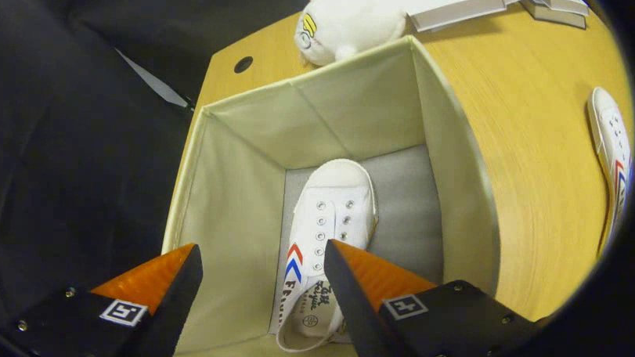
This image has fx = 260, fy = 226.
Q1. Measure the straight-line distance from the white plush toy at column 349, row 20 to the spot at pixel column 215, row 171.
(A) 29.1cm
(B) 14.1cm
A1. (A) 29.1cm

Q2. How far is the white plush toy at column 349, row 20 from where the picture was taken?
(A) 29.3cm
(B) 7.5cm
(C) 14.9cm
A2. (A) 29.3cm

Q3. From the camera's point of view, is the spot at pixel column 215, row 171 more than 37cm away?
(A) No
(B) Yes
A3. (A) No

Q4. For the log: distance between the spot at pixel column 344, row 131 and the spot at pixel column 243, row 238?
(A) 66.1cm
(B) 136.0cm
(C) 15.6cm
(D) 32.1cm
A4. (C) 15.6cm

